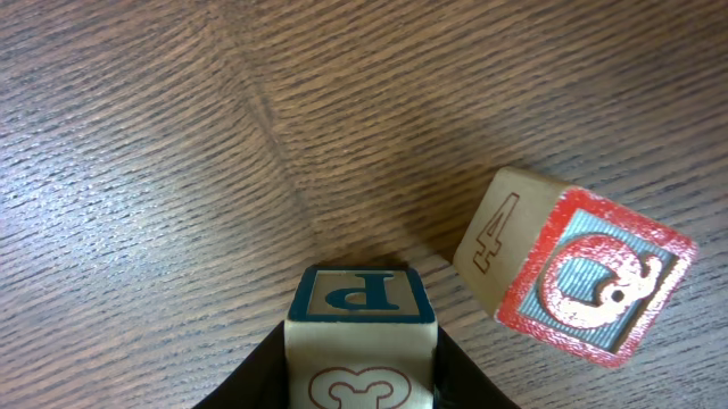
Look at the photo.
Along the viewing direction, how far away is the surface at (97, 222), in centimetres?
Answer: 9.5 cm
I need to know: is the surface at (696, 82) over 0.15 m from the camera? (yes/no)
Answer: No
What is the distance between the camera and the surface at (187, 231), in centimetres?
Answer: 9.6 cm
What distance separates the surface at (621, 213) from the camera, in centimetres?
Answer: 6.5 cm
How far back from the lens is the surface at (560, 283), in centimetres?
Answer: 6.9 cm
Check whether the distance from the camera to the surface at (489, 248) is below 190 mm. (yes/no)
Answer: Yes
